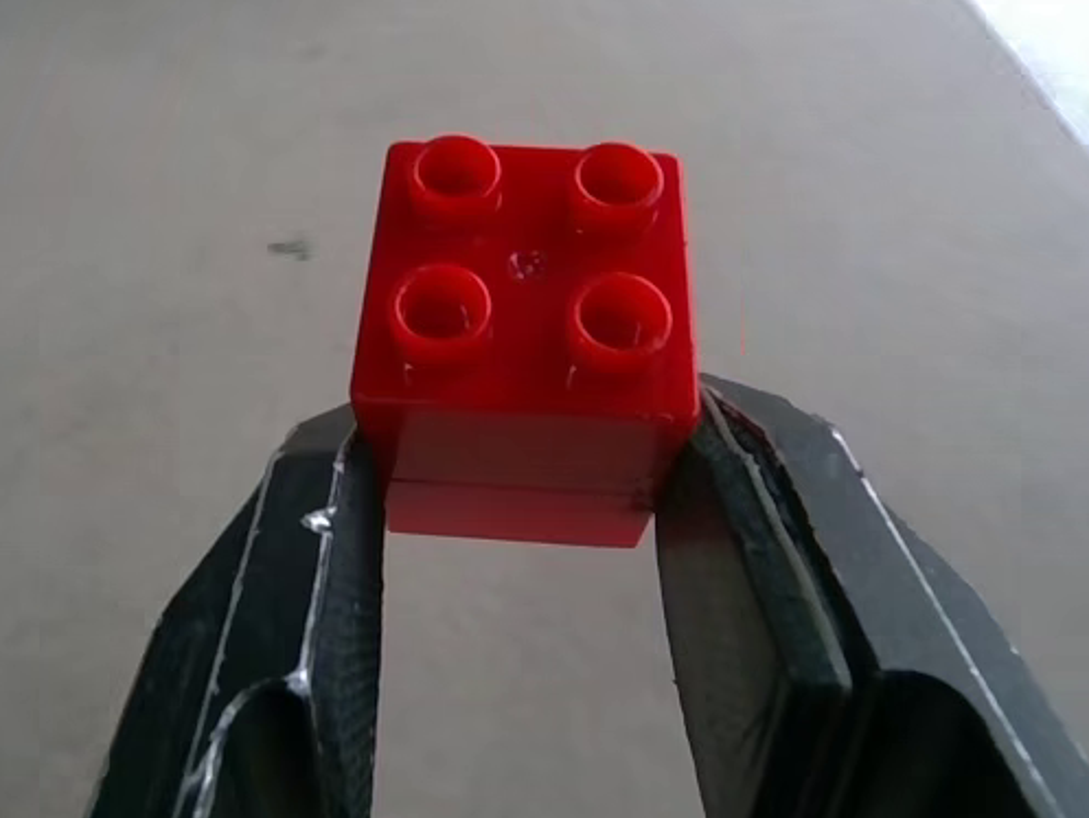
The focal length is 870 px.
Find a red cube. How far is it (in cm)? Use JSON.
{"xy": [524, 332], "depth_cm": 8.1}
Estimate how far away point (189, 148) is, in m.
0.173
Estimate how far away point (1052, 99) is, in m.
0.185
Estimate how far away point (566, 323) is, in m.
0.079
